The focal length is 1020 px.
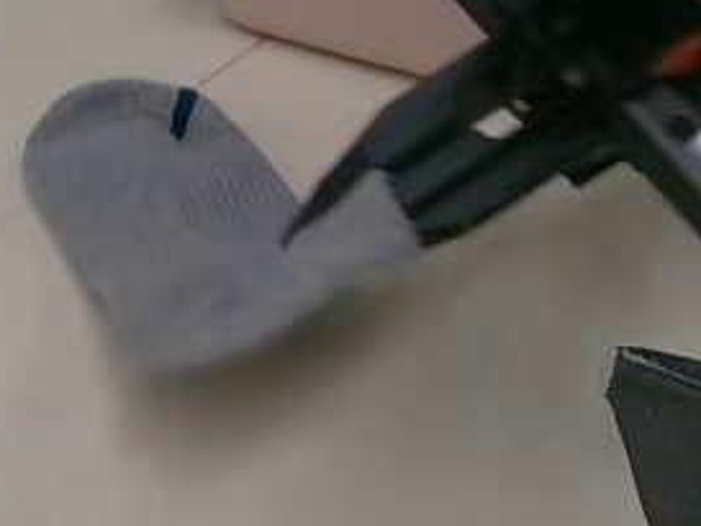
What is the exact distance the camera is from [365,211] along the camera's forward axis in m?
0.250

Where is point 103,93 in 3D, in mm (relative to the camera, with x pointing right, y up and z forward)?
(-88, 61, 356)

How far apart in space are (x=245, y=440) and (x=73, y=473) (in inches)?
1.69

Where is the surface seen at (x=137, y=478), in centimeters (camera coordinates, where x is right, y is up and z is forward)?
(-5.1, -5.2, 24.1)

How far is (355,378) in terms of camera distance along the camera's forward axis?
0.272 meters

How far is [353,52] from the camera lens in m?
0.429

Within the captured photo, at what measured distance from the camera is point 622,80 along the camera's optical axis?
0.742 feet

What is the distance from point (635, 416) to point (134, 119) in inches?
11.23

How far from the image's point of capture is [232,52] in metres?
0.442

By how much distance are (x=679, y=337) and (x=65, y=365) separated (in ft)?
0.546

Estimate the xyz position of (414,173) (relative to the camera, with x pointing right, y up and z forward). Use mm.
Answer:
(14, 22, 252)

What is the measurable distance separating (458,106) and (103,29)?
0.261m

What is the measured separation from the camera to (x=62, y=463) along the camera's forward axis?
0.243 metres

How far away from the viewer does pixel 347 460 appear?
9.81 inches

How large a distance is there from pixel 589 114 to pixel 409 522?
0.099 meters

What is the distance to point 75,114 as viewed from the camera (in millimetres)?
352

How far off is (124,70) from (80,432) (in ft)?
0.706

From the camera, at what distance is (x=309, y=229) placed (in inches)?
10.16
